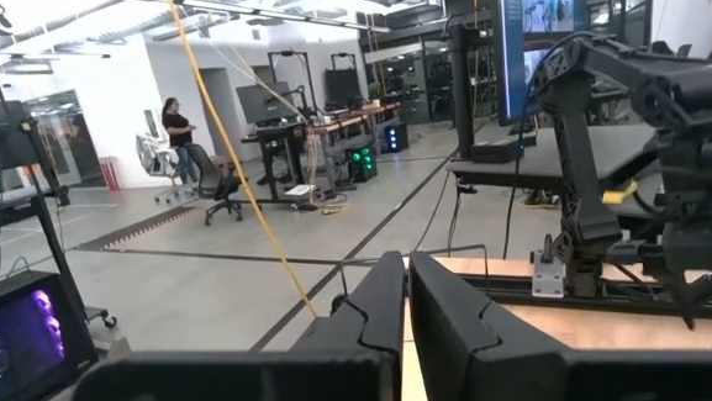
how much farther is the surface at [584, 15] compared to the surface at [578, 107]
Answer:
2.6 feet
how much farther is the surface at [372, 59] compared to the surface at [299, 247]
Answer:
8.0 feet
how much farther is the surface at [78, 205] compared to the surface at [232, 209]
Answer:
3.5 feet
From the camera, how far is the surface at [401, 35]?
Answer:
20.1 feet
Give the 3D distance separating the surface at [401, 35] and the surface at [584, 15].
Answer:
16.7 feet
